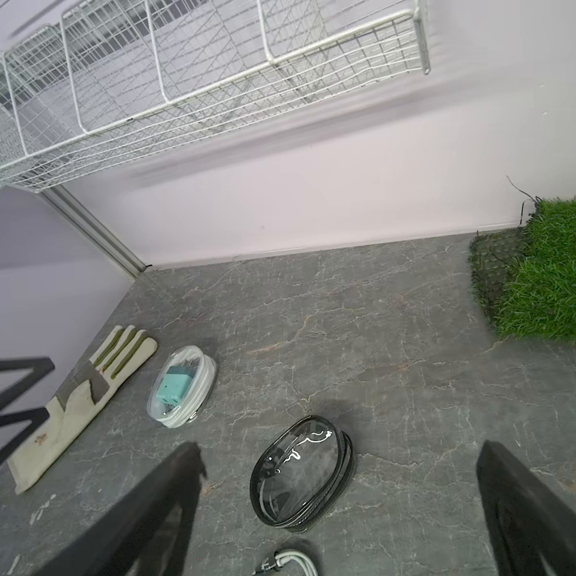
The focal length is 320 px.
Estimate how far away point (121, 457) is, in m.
0.451
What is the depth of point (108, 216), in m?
0.696
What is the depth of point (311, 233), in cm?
57.1
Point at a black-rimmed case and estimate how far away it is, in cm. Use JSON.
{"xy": [302, 474], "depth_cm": 35.1}
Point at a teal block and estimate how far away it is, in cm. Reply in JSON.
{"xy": [174, 388], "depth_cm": 45.1}
